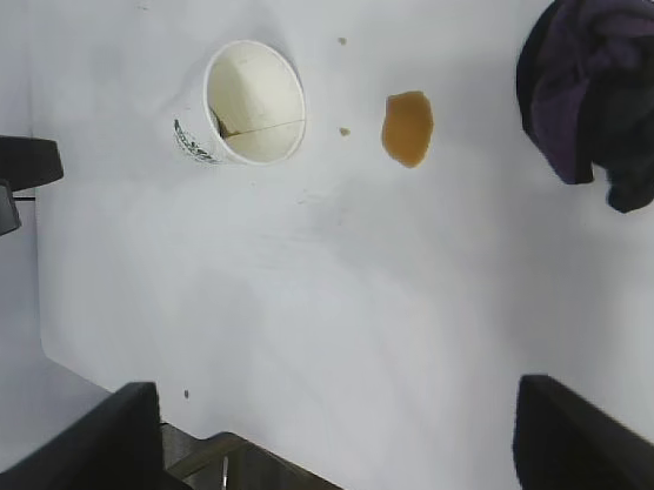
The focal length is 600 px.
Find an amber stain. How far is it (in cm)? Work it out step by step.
Position in the image: (407, 128)
Opposite edges: (402, 164), (414, 92)
Apparent size = √((414 − 402)² + (164 − 92)²) = 73 px
True size ≈ 4.6 cm
Distance from the camera = focal length × true size ÷ apparent size = 600 × 4.6 ÷ 73 = 37.8 cm
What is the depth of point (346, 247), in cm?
42.9
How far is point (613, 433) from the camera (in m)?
0.094
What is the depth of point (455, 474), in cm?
37.5
